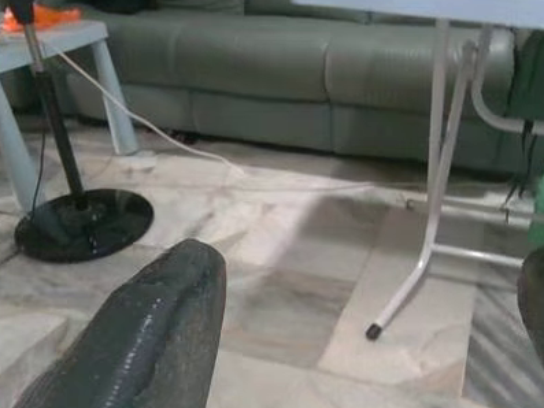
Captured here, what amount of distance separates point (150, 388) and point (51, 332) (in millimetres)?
1307

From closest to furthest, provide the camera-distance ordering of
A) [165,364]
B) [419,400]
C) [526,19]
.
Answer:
[165,364] → [526,19] → [419,400]

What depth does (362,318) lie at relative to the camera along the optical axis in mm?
1224

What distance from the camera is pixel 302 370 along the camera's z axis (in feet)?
3.620

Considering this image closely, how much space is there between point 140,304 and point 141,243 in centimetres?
150.6

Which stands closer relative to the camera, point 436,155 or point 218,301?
point 218,301

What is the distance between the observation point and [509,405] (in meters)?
0.989

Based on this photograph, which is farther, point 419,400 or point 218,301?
point 419,400

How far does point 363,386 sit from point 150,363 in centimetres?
106.2

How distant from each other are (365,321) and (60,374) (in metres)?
1.198

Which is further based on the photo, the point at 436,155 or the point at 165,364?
the point at 436,155

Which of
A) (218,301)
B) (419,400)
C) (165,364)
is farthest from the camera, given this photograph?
(419,400)

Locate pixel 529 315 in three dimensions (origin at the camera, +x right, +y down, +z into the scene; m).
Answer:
(0.047, 0.020, 0.097)

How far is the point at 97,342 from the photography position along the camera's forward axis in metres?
0.068

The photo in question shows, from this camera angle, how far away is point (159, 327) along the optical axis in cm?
7.0

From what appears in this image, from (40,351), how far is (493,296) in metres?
1.013

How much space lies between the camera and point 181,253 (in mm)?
92

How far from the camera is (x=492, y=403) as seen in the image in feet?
3.275

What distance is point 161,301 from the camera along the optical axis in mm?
75

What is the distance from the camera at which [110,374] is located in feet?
0.205

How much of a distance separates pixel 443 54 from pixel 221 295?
1004 mm

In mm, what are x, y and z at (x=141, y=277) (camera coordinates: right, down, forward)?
(-19, 11, 82)

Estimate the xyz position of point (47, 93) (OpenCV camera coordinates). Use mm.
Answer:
(-547, -268, 1448)
